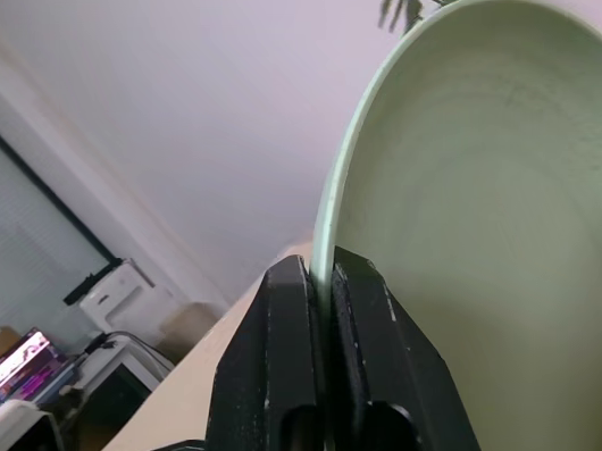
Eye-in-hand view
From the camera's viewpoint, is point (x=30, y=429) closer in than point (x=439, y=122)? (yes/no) no
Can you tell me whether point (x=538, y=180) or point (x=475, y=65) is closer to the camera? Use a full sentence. From the camera's viewpoint, the closer of point (x=538, y=180) and point (x=475, y=65) is point (x=475, y=65).
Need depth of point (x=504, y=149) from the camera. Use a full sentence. Looking through the camera, point (x=504, y=149) is about 15.5 cm away.
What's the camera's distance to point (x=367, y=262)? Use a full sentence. Looking through the camera, point (x=367, y=262) is about 8.1 cm away.
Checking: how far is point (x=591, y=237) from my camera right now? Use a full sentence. The depth of point (x=591, y=237) is 17.0 cm.
